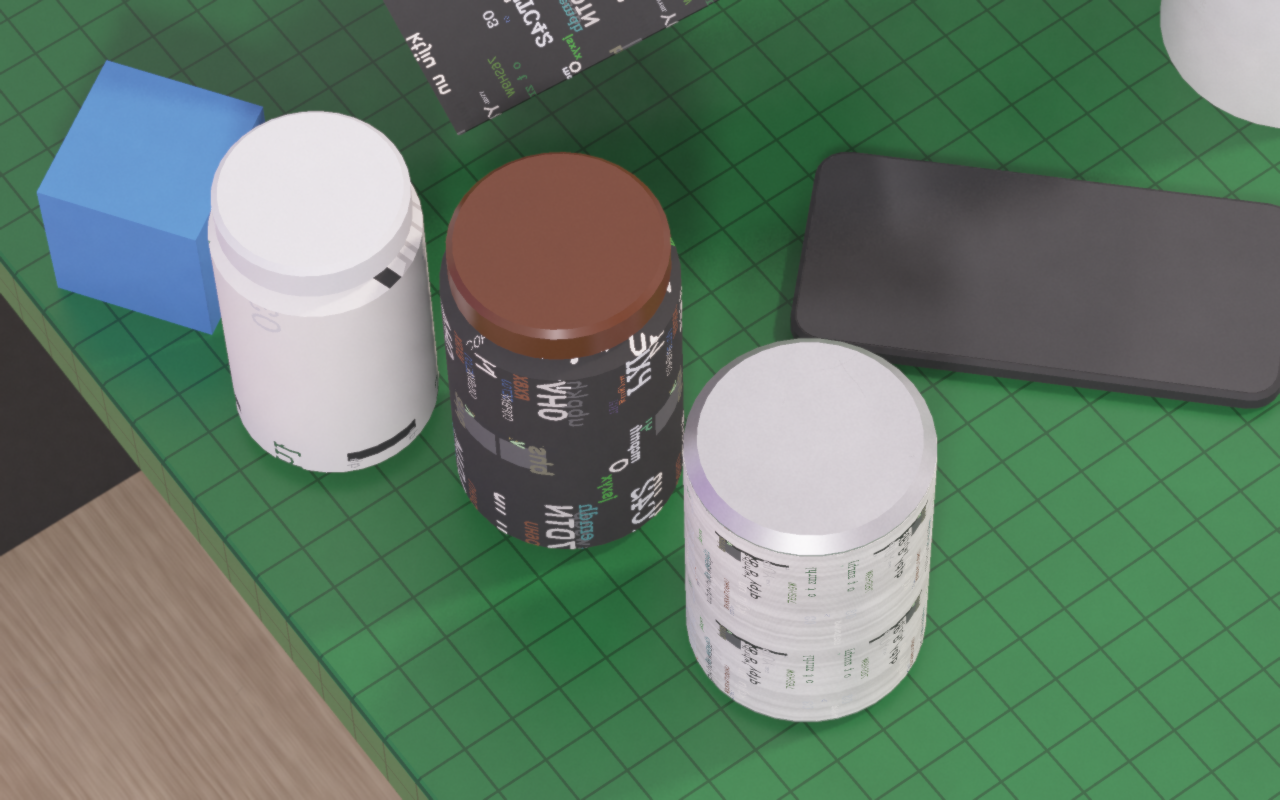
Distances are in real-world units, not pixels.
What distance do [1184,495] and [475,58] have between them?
0.262 metres

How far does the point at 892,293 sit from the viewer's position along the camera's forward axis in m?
1.511

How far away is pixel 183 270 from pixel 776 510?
0.793ft

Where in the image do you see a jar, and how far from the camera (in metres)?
(564,350), 1.373 metres

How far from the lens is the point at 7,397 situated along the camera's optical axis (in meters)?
2.344

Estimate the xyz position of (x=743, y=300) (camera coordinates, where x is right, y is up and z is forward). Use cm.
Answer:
(3.4, 3.2, 152.0)

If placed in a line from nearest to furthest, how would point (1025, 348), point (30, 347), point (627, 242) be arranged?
point (627, 242), point (1025, 348), point (30, 347)

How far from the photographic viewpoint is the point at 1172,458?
1485 mm

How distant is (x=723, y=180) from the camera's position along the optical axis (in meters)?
1.545

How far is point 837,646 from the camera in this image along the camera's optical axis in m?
1.394

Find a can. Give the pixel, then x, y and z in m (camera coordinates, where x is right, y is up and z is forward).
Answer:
(808, 528), at (0.048, -0.037, 1.347)

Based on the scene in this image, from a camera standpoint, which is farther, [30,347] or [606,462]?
[30,347]

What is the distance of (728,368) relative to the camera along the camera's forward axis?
1378 millimetres

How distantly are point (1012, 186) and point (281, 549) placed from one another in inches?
10.56

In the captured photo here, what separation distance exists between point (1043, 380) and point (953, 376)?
0.095 feet

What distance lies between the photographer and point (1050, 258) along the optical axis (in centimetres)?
151.7

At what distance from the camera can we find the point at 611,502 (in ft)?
4.744

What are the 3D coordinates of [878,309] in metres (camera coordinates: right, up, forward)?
(0.077, 0.029, 1.507)
